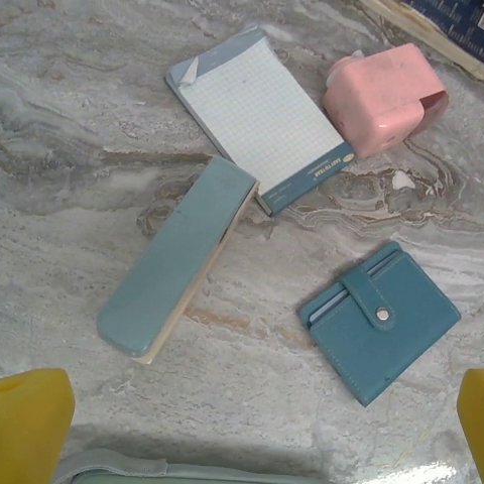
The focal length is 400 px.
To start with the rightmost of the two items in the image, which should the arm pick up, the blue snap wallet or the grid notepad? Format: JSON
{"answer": "the blue snap wallet"}
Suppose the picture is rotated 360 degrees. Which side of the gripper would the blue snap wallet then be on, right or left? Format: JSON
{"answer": "right"}
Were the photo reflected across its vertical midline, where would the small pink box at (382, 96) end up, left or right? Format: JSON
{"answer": "left"}
